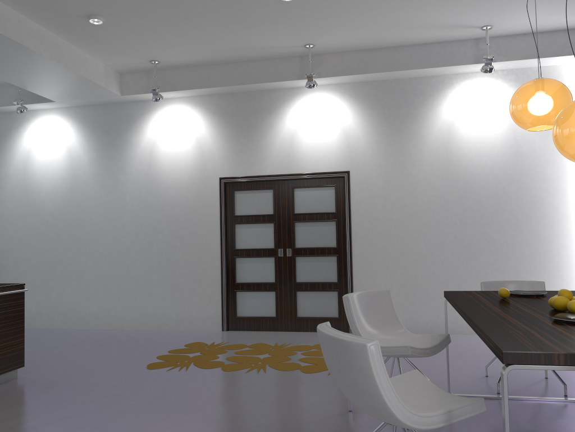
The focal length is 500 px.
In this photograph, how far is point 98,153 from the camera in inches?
281

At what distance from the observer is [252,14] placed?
5.08 m

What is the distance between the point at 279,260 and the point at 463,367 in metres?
2.76

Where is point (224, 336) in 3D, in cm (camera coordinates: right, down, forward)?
(-79, 152, 631)

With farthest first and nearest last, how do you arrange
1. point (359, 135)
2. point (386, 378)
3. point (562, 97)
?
point (359, 135) → point (562, 97) → point (386, 378)

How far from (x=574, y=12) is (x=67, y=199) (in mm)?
6786

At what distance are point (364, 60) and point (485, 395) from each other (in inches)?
160

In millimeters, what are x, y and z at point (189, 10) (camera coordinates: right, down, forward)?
(-977, -2046, 4964)

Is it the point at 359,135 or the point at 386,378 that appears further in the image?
the point at 359,135

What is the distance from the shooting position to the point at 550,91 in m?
2.96

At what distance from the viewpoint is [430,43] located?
19.5 ft

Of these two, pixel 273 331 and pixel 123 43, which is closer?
pixel 123 43

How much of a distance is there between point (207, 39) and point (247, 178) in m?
1.83

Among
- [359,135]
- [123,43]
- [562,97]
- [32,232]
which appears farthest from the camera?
[32,232]

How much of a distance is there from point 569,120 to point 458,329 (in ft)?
14.1

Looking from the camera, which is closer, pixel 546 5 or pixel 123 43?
pixel 546 5

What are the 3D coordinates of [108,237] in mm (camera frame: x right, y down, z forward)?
(-2536, 299, 7061)

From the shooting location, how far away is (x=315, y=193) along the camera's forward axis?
651 cm

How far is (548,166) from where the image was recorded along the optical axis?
5.92 metres

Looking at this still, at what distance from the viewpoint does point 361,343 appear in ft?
6.36

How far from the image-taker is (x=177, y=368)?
15.6 feet

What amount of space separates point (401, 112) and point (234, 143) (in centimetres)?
222

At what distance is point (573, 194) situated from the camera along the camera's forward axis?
585 cm
